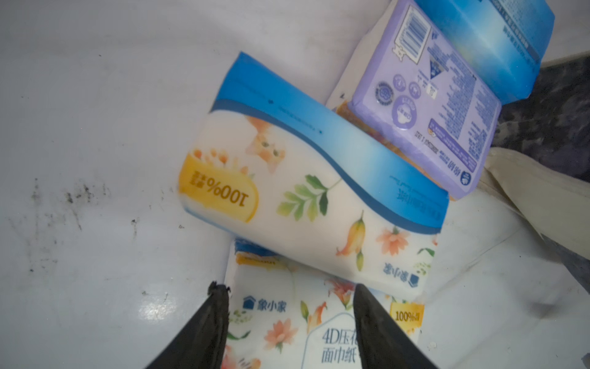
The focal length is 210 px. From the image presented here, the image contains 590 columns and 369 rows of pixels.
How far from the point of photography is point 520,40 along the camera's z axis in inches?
6.72

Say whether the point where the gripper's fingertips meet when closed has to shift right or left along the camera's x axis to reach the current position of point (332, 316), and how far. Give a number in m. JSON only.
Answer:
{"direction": "right", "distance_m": 0.022}

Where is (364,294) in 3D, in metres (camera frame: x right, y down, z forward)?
(0.030, 0.044, 0.086)

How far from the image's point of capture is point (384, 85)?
141 millimetres

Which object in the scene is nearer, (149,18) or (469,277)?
(149,18)

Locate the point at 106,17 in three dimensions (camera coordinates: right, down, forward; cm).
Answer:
(-12.9, -10.5, 14.3)

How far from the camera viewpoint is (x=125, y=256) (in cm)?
14.5

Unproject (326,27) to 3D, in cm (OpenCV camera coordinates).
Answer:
(3.2, -13.3, 19.3)

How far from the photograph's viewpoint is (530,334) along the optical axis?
28.1cm

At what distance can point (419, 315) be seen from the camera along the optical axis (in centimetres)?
13.7

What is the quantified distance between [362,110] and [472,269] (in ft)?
0.81

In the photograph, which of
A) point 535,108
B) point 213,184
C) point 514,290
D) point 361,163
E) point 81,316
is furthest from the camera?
point 514,290

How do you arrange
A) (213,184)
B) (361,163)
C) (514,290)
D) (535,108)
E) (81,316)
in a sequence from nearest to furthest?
1. (213,184)
2. (361,163)
3. (81,316)
4. (535,108)
5. (514,290)

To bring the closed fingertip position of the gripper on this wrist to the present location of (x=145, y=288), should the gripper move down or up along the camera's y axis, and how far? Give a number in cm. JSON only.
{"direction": "down", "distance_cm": 2.3}

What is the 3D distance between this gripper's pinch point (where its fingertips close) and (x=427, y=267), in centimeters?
7.2

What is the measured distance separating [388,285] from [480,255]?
0.24 meters

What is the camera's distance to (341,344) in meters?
0.12

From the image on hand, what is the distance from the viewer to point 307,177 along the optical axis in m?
0.09

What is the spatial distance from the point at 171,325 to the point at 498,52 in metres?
0.32

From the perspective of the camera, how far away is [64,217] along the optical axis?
0.445ft

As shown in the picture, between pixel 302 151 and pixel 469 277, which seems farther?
pixel 469 277

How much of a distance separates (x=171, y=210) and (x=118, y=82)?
0.09 metres

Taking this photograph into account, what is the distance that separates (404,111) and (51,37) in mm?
239

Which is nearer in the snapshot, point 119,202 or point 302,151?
point 302,151

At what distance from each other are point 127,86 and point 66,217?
0.09 meters

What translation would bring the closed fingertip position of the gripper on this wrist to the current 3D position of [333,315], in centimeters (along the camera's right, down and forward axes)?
(2.3, 2.0, 2.0)

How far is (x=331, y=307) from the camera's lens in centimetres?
11.5
